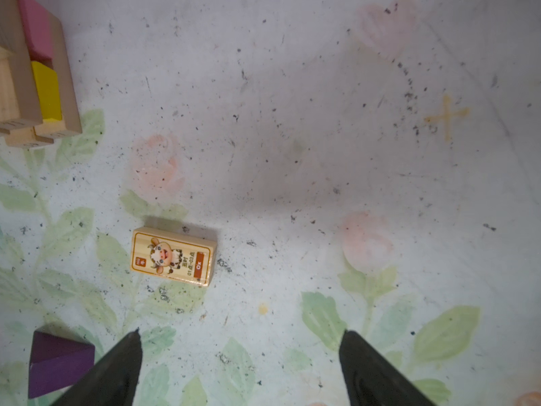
The tan picture block at column 23, row 138 is located 195 millimeters from the end effector's fingertips.
